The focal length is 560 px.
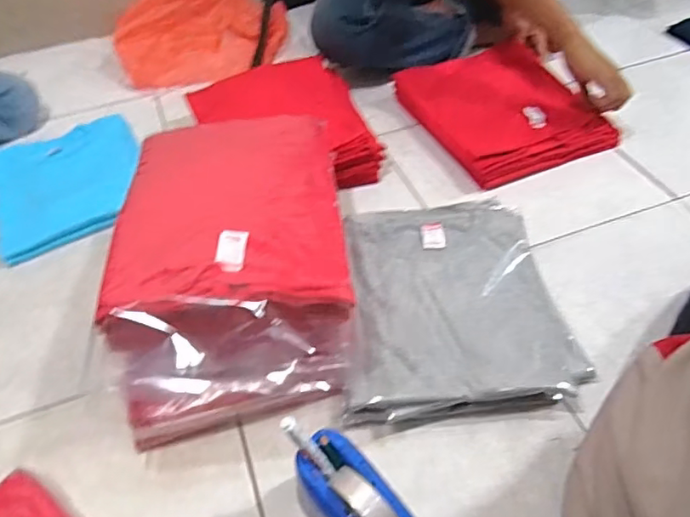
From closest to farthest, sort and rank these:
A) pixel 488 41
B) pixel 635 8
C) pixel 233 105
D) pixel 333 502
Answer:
1. pixel 333 502
2. pixel 233 105
3. pixel 488 41
4. pixel 635 8

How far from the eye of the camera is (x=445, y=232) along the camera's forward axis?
2.794 ft

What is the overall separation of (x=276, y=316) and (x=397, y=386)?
221mm

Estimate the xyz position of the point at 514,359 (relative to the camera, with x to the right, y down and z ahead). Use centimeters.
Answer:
(21.2, 12.6, 70.8)

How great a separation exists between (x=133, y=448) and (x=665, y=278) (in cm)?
77.2

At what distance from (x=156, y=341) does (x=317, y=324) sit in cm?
17.0

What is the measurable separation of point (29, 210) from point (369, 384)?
0.714 meters

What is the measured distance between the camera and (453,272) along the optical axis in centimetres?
81.4

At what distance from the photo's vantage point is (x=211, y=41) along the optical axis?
53.76 inches

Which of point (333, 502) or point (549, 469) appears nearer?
point (333, 502)

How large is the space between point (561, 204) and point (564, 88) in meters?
0.241

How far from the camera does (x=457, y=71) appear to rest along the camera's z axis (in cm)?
116.4

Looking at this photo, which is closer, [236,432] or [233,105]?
[236,432]

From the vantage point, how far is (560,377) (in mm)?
706

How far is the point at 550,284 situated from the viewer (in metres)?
0.867

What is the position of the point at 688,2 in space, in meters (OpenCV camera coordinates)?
(0.876, -0.653, 1.441)

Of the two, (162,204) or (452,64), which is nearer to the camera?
(162,204)

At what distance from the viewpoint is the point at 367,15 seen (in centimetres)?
114.0

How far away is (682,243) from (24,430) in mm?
990

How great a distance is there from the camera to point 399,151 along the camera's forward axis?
3.619ft

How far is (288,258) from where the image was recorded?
0.625 m

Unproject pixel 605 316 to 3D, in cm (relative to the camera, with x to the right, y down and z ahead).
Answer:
(36.9, 8.3, 80.1)

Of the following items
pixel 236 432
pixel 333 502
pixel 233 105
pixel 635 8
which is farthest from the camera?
pixel 635 8
